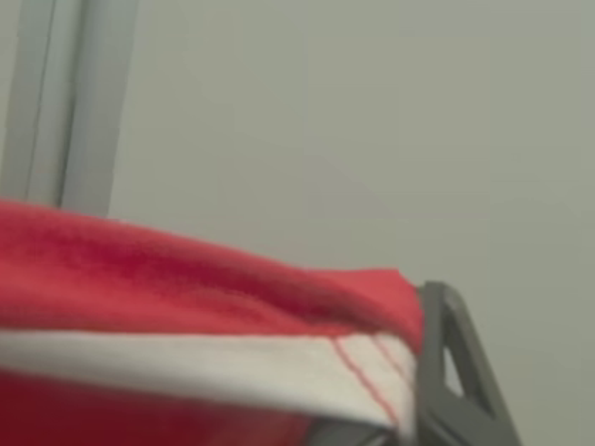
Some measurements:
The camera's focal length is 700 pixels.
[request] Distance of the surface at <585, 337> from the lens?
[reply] 424 mm.
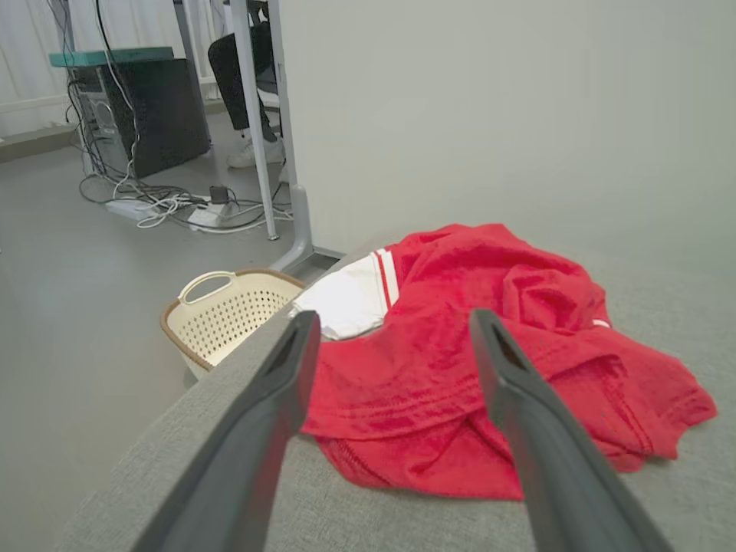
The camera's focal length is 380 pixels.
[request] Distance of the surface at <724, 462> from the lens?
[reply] 172 mm.
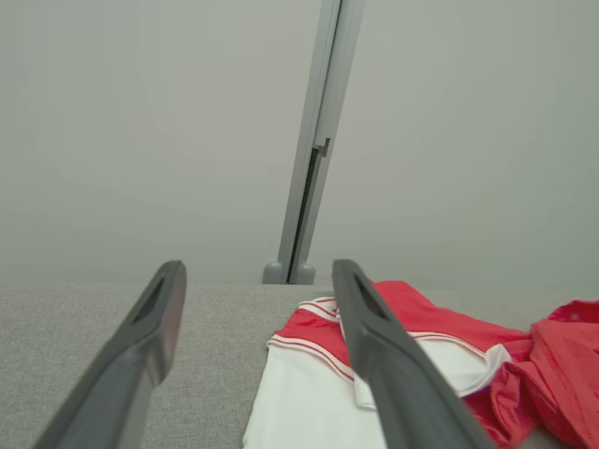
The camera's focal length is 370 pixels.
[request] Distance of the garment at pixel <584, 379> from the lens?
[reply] 290 mm.
